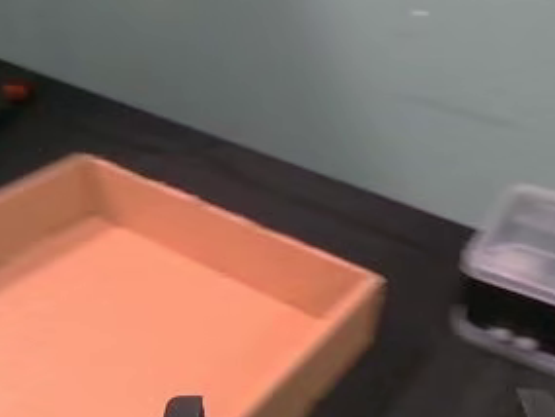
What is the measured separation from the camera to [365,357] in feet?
1.258

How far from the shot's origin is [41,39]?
110.5cm

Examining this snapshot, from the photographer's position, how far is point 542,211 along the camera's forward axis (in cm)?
41.1

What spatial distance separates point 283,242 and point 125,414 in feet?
0.373

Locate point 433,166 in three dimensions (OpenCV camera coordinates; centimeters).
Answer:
(16.4, -4.5, 80.2)

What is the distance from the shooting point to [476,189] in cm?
78.4

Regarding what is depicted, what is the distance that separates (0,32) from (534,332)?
3.306 feet

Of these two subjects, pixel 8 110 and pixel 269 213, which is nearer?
pixel 269 213

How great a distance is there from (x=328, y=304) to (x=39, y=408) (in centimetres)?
14.5

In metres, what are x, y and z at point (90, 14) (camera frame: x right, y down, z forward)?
(-0.250, -0.260, 1.017)

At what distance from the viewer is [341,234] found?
47.2 centimetres

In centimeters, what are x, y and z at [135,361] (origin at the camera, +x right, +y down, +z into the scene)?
(-6.7, 7.2, 37.1)

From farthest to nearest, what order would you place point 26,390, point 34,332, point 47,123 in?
point 47,123, point 34,332, point 26,390

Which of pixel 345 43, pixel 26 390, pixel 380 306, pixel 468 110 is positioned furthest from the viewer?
pixel 345 43

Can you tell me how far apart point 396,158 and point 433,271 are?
391 mm

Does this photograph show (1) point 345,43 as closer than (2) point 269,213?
No

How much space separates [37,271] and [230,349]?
0.121 m

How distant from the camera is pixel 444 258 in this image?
458 millimetres

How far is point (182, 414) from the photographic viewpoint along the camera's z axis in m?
0.156

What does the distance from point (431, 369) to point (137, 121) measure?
12.39 inches

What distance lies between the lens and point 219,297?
41.4 cm

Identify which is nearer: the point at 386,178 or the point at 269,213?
the point at 269,213

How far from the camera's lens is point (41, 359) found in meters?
0.369
